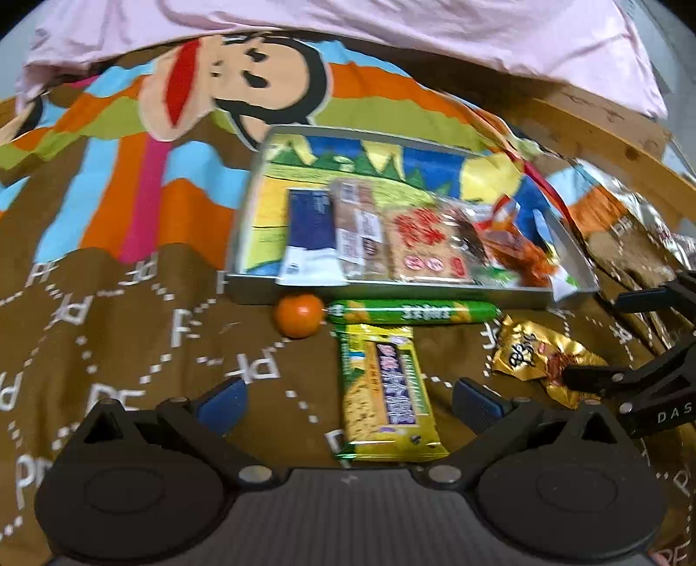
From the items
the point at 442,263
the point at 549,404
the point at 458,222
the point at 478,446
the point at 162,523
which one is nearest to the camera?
the point at 162,523

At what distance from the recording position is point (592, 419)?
2.83 inches

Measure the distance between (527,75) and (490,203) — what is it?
0.410 metres

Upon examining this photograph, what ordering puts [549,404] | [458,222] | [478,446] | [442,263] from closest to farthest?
[478,446], [549,404], [442,263], [458,222]

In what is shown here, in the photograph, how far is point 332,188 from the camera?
0.299 metres

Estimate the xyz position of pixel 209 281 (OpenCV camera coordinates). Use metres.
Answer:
(-0.109, -0.016, 0.234)

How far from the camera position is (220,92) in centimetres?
34.5

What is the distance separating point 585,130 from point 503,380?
1.863 ft

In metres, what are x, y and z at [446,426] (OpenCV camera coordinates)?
(0.057, 0.073, 0.174)

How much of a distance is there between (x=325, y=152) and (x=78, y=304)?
0.332m

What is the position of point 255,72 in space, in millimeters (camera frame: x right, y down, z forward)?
(-142, -341, 375)

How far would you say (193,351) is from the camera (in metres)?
0.187

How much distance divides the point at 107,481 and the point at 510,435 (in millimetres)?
96

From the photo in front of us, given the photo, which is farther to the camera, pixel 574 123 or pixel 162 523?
pixel 574 123

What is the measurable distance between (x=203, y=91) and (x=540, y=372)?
0.477 m

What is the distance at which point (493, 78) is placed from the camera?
2.005 feet

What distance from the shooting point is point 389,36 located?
447 mm

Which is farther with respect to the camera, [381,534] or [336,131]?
[336,131]

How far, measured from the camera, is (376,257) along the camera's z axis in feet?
0.802

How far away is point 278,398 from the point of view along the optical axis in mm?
163

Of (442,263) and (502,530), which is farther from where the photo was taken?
(442,263)

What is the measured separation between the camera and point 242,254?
258 millimetres

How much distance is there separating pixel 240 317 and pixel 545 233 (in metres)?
0.350
